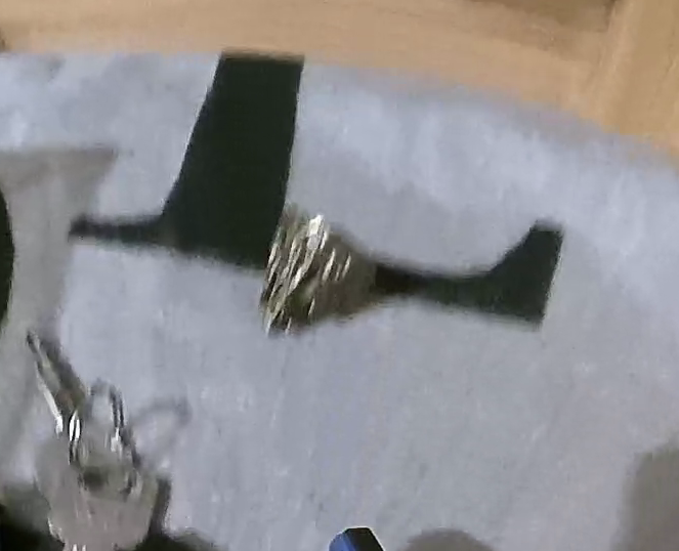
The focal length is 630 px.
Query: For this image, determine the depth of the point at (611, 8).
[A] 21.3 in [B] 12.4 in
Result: [B] 12.4 in
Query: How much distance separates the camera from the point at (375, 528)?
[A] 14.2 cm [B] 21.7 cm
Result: [A] 14.2 cm
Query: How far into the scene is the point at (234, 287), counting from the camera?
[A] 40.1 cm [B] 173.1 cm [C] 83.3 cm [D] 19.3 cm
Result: [D] 19.3 cm
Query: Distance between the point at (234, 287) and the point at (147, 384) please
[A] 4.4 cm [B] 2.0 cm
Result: [A] 4.4 cm
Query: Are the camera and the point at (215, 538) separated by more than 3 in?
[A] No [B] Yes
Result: [B] Yes
